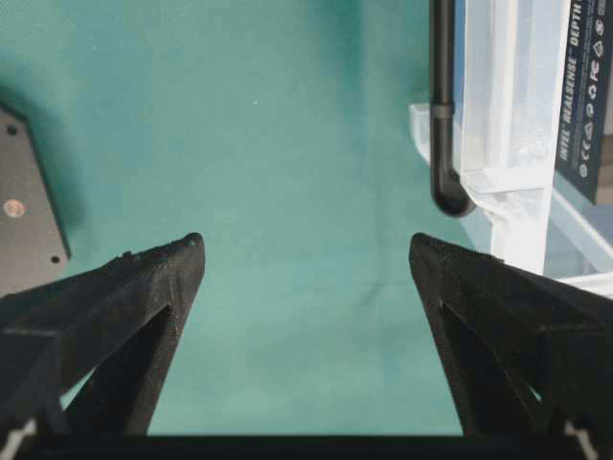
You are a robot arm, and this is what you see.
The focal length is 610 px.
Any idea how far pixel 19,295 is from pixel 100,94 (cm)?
23.8 cm.

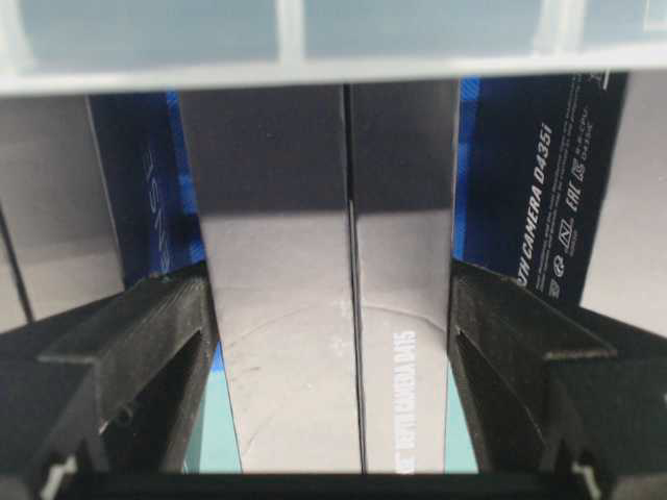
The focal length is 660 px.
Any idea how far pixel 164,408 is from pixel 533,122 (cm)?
11.8 cm.

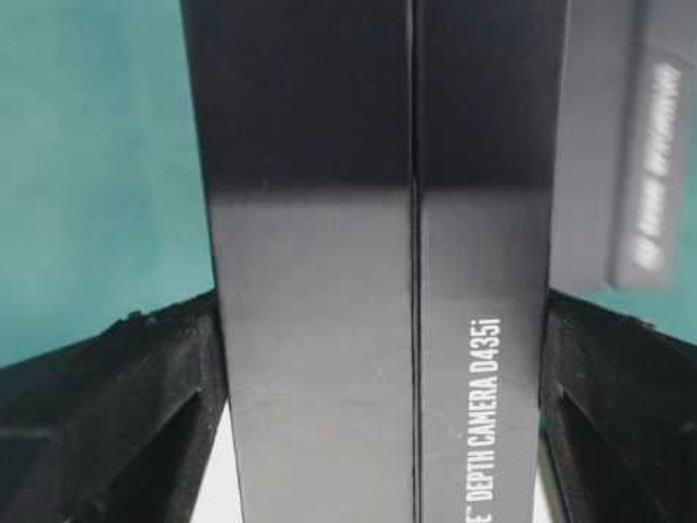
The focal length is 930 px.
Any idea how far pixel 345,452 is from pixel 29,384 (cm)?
6.3 cm.

